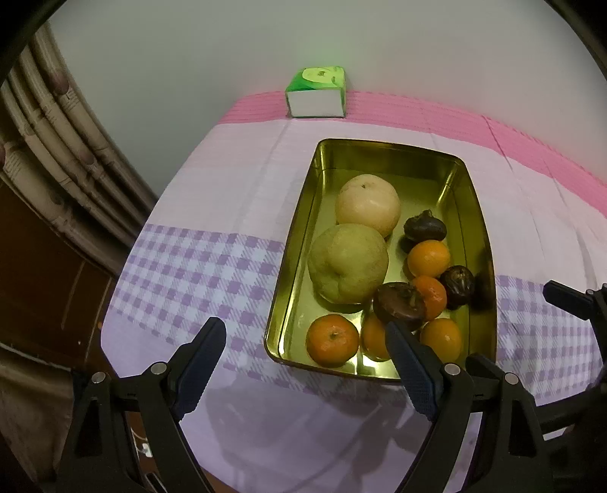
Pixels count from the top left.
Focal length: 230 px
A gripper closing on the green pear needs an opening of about 6.0 centimetres.
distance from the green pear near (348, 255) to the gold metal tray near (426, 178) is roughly 18.0 centimetres
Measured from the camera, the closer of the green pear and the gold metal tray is the green pear.
